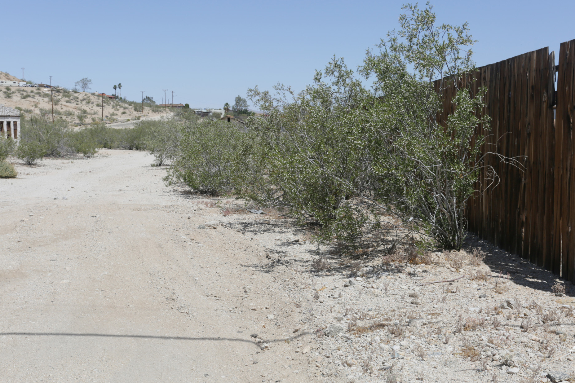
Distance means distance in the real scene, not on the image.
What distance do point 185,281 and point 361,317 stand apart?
7.93 ft

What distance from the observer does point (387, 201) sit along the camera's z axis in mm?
6531

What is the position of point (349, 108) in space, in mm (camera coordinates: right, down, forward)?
(1077, -1446, 8780)

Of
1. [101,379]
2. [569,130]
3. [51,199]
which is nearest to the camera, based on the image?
[101,379]

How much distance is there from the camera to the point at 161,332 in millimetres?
4477

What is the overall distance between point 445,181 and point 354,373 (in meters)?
3.22

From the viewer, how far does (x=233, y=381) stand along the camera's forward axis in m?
3.65

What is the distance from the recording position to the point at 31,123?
3239 cm

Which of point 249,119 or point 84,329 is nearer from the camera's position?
point 84,329

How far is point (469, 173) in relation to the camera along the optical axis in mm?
6266

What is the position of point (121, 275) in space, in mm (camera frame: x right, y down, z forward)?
(-2032, 1027, 6239)

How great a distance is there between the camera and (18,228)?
8716mm

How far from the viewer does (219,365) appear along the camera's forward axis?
389 cm

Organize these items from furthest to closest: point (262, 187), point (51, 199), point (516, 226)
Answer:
point (51, 199), point (262, 187), point (516, 226)

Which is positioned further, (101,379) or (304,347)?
(304,347)

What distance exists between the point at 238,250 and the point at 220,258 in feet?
1.83

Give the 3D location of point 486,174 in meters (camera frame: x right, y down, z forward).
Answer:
(2.70, -0.23, 6.88)

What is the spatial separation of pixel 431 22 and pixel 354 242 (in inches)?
122

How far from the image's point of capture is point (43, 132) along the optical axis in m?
30.6

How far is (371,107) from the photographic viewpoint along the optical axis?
685 centimetres

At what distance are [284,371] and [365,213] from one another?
3.68 meters

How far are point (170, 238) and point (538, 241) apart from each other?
18.0ft

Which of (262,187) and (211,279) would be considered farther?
(262,187)
